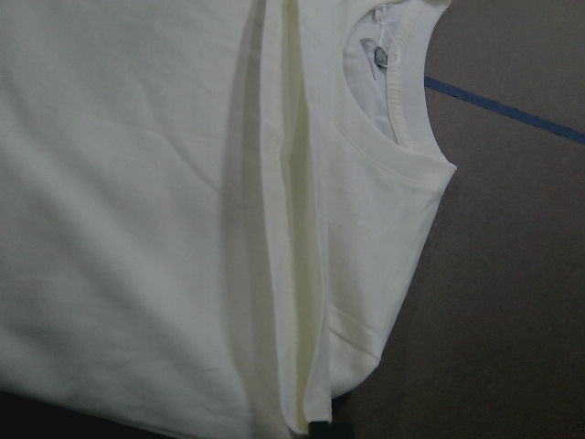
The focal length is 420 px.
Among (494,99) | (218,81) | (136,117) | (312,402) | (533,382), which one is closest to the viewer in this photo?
(312,402)

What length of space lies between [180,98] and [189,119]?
15mm

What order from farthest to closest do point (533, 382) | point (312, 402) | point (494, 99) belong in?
point (494, 99) > point (533, 382) > point (312, 402)

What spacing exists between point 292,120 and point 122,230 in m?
0.12

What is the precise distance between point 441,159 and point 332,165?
74 millimetres

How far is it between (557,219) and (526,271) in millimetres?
48

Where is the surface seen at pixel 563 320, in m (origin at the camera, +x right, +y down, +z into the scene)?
(0.153, 0.058, 0.239)

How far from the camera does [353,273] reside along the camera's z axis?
22.6cm

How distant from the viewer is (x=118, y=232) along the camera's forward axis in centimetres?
22.1

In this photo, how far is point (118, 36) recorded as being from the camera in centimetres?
26.9

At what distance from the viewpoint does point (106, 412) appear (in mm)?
191

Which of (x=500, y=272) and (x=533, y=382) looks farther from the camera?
(x=500, y=272)

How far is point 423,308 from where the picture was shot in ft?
0.75

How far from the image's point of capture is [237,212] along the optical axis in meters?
0.24

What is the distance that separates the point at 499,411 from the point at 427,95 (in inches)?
8.01

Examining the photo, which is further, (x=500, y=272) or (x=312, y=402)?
(x=500, y=272)

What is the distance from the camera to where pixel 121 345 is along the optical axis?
0.648 ft

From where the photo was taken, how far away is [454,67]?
0.32m

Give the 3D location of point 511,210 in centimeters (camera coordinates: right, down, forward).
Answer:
(13.7, -0.5, 26.7)

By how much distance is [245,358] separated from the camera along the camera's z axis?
20.5cm

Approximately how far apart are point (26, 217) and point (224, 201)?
10.0cm

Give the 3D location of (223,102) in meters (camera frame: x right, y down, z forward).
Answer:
(-0.043, -0.071, 0.261)

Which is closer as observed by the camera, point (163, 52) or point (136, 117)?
point (136, 117)
